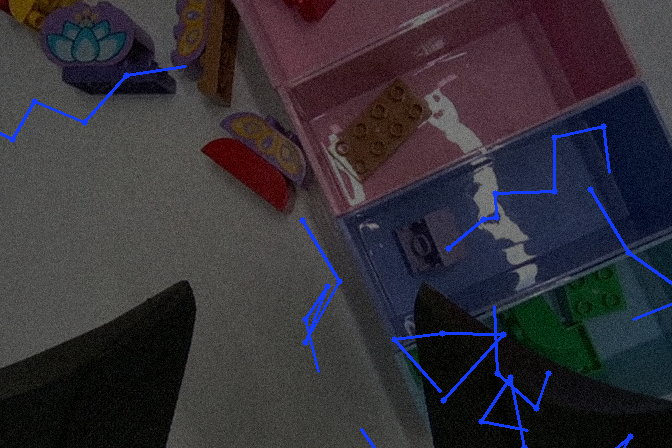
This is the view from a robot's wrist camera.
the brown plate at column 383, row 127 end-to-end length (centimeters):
6
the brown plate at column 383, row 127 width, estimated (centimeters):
3
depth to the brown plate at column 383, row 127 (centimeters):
32
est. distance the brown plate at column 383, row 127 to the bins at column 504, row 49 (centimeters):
9
